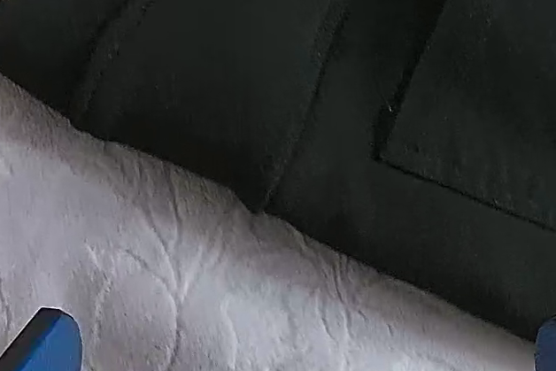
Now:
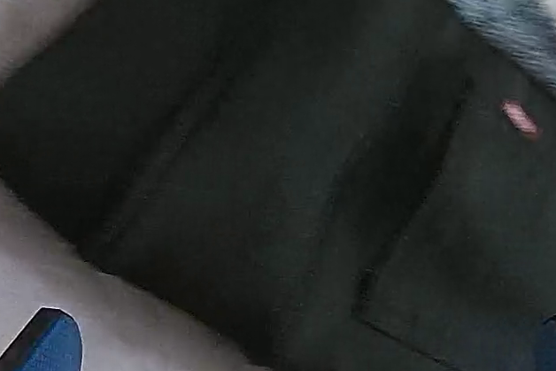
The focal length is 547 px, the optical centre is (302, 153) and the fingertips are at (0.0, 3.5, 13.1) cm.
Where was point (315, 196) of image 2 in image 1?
[301, 40]
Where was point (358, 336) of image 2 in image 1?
[379, 178]
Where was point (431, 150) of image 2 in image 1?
out of view
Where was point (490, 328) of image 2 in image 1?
out of view
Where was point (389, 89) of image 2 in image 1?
out of view
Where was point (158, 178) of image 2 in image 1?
[121, 39]
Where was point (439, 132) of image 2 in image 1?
out of view
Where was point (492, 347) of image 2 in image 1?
out of view
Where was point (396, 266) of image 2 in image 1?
[416, 100]
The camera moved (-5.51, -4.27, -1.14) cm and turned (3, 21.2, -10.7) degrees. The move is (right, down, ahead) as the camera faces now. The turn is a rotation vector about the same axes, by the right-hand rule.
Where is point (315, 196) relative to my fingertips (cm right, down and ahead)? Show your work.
Match in image 1: (301, 40)
Lens distortion: small
Without the rotation = (301, 40) rotated by (-3, -21.2, 10.7) degrees = (111, 46)
Parallax in x = 111 - 315 = -204 px
Pixels from centre = 111 - 302 = -191 px
Depth = (focal length * move right - pixels from centre * move ahead) / parallax = (547 * (-5.51) - (-191) * (-1.14)) / (-204) = (-3013.97 - 217.74) / (-204) = -3231.71 / (-204) = 15.8 cm
Right of the camera = (x - centre x) * depth / focal length = (315 - 302) * 15.8 / 547 = 0.4 cm
Down from the camera = (y - centre y) * depth / focal length = (196 - 153) * 15.8 / 547 = 1.2 cm
From the fingertips = (right, down, depth) - fingertips = (0.4, 1.2, 15.8) - (0.0, 3.5, 13.1) = (0.4, -2.3, 2.7) cm
Between the fingers? no
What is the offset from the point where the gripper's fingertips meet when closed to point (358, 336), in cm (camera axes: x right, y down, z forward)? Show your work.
Match in image 1: (379, 178)
Lens distortion: small
Without the rotation = (379, 178) rotated by (-3, -21.2, 10.7) degrees = (166, 203)
Parallax in x = 166 - 358 = -192 px
Pixels from centre = 166 - 302 = -136 px
Depth = (focal length * move right - pixels from centre * move ahead) / parallax = (547 * (-5.51) - (-136) * (-1.14)) / (-192) = (-3013.97 - 155.04) / (-192) = -3169.01 / (-192) = 16.5 cm
Right of the camera ≈ 1.7 cm
Down from the camera ≈ 5.8 cm
From the fingertips = (right, down, depth) - fingertips = (1.7, 5.8, 16.5) - (0.0, 3.5, 13.1) = (1.7, 2.3, 3.4) cm
Between the fingers? no
